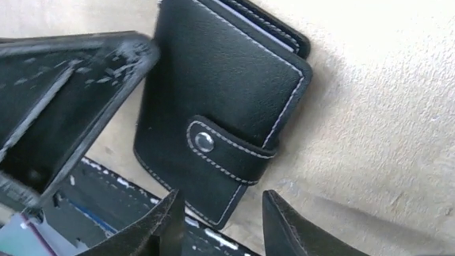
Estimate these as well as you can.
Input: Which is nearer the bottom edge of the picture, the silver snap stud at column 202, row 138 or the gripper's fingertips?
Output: The gripper's fingertips
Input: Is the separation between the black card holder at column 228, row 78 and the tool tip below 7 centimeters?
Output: Yes
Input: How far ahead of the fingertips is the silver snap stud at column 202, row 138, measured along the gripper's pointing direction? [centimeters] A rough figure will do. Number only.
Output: 2
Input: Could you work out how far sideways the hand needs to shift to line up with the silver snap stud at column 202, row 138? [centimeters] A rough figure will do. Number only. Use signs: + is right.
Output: -1
